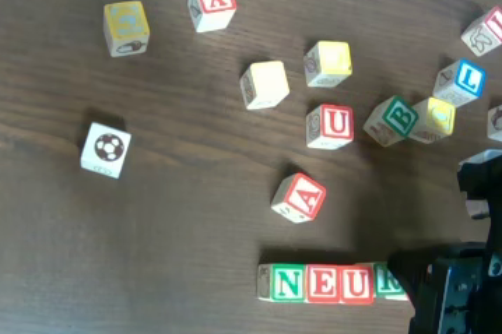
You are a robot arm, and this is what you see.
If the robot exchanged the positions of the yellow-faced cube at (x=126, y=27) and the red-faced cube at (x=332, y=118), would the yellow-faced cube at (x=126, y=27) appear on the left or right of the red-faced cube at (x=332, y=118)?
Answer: right
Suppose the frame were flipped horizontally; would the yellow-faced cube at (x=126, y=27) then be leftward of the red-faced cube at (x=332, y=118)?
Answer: no
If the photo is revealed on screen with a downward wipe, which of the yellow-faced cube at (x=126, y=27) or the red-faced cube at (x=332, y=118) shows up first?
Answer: the yellow-faced cube
